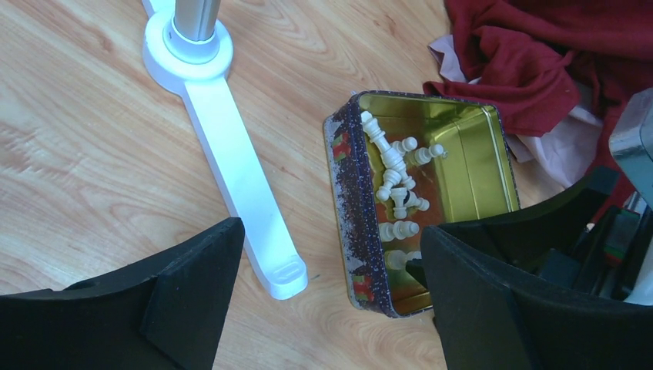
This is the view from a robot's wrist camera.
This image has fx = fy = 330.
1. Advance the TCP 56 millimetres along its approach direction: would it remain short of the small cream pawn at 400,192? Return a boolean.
true
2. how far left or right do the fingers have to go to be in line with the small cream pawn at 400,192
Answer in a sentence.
The left/right displacement of the small cream pawn at 400,192 relative to the tool tip is 59 millimetres right.
